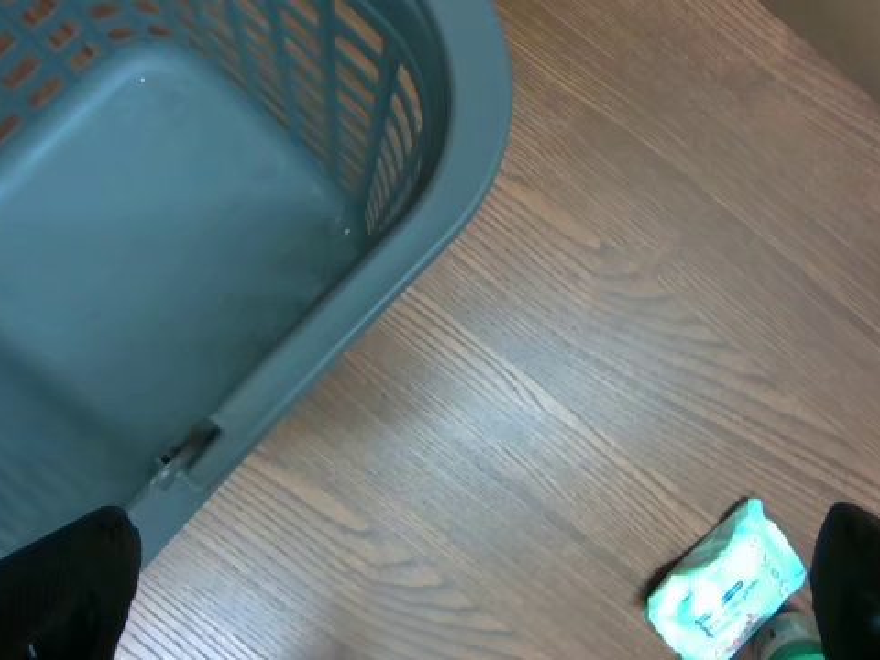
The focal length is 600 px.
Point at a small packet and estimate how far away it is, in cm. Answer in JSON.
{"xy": [723, 593], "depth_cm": 44.5}
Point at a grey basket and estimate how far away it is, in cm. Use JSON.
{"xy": [178, 175], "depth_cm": 43.5}
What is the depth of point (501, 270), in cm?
46.7
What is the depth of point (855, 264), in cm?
50.3
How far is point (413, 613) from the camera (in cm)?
44.5
